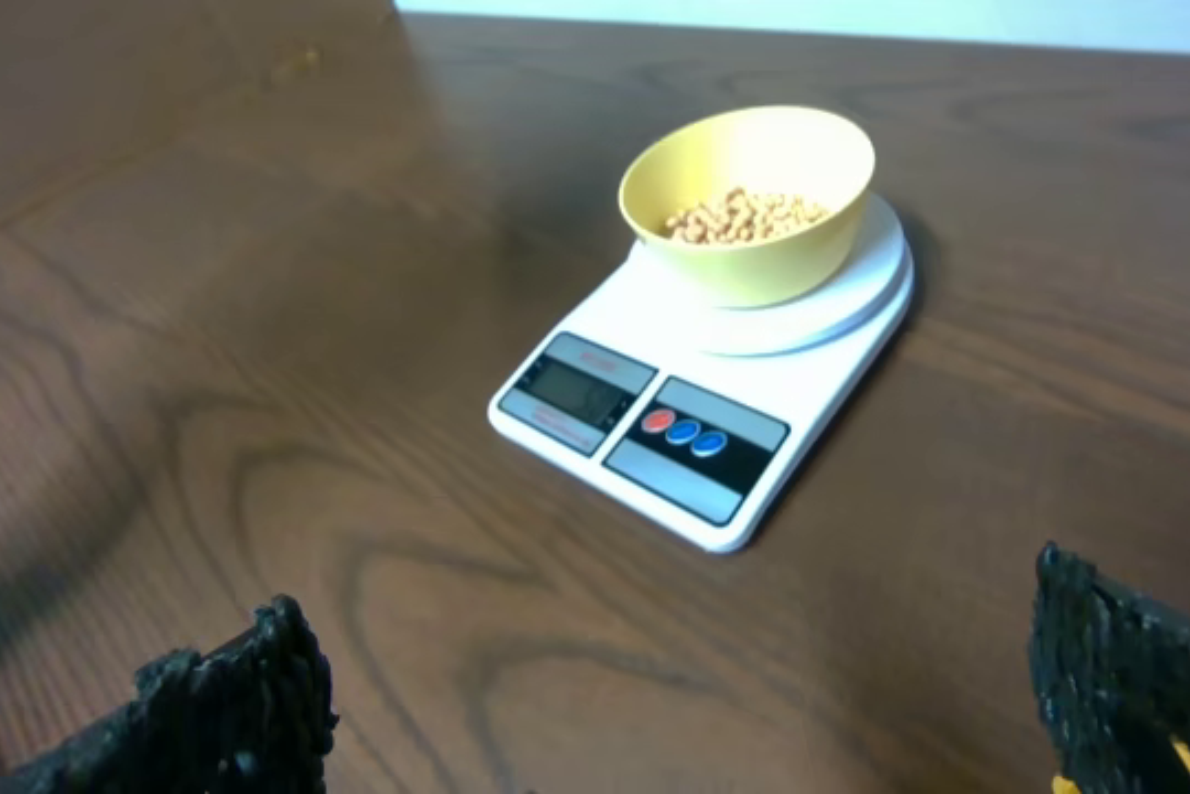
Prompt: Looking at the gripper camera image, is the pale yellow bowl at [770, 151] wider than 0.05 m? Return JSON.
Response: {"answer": true}

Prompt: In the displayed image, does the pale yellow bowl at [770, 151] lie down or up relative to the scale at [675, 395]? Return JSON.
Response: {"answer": "up"}

